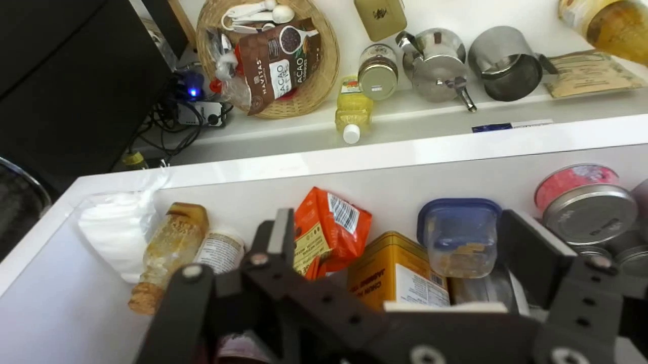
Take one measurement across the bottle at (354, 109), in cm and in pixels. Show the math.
Real size ≈ 6.8 cm
Endpoints: (337, 108), (371, 111)
Size in pixels = √((371 - 337)² + (111 - 108)²) = 34 px
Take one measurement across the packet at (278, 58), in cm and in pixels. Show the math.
Real size ≈ 11.8 cm
Endpoints: (269, 30), (289, 90)
Size in pixels = √((289 - 269)² + (90 - 30)²) = 63 px
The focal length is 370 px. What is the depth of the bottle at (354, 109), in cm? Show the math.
Depth = focal length · real size / size in pixels = 370 · 6.8 / 34 = 74.0 cm
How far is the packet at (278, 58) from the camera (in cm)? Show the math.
Depth = focal length · real size / size in pixels = 370 · 11.8 / 63 = 69.3 cm
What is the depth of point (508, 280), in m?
0.38
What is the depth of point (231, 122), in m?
0.88
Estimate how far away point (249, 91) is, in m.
0.67
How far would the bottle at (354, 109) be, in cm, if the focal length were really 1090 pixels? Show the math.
Depth = focal length · real size / size in pixels = 1090 · 6.8 / 34 = 218.0 cm
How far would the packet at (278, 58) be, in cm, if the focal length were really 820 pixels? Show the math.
Depth = focal length · real size / size in pixels = 820 · 11.8 / 63 = 153.6 cm
